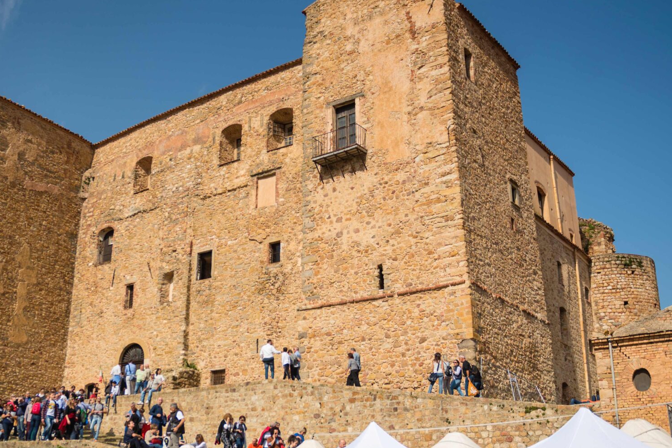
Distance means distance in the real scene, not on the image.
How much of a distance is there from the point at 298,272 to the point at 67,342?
34.5 feet

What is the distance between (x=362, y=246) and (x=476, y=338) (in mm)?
3947

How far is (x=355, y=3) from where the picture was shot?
2177cm

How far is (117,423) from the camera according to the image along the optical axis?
63.3ft

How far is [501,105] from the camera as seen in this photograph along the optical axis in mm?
22300

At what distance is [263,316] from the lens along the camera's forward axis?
22317mm

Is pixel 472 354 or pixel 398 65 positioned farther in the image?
pixel 398 65

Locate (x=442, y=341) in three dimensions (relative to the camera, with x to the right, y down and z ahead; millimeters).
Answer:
(2435, 2723, 17414)

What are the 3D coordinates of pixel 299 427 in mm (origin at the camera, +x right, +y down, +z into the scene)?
(-788, 4388, 15863)

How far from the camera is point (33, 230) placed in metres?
26.5

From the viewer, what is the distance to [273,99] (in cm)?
2429

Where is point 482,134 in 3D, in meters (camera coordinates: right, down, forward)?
(3.86, -2.38, 20.56)

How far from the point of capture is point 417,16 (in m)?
20.4

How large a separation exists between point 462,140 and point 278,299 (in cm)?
716

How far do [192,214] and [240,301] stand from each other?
4.04 metres

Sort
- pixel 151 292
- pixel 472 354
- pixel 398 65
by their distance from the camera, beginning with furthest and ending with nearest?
pixel 151 292, pixel 398 65, pixel 472 354

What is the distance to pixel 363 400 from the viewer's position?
50.3 feet

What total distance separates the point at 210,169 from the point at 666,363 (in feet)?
48.8

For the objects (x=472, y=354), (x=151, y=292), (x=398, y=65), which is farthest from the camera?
(x=151, y=292)

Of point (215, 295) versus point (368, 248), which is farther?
point (215, 295)

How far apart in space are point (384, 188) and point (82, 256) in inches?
544

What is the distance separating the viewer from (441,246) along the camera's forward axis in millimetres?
18246

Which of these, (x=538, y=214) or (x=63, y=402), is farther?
(x=538, y=214)
